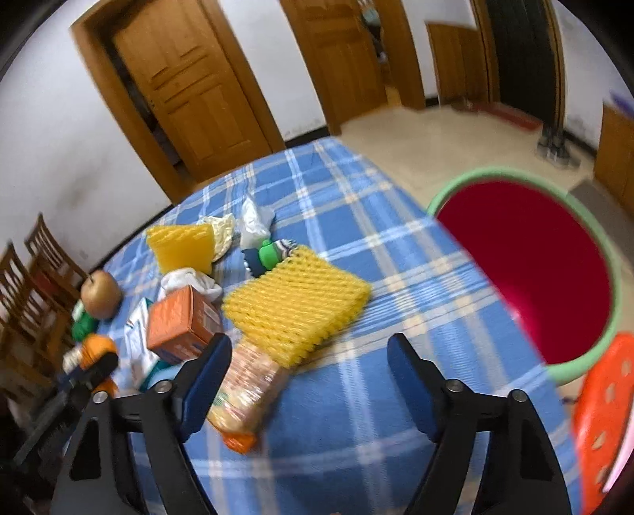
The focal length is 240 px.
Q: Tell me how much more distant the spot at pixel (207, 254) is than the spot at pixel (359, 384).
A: 6.7 centimeters.
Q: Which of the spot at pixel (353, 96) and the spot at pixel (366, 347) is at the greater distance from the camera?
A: The spot at pixel (353, 96).
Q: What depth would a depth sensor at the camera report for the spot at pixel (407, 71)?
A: 148.3 centimeters.
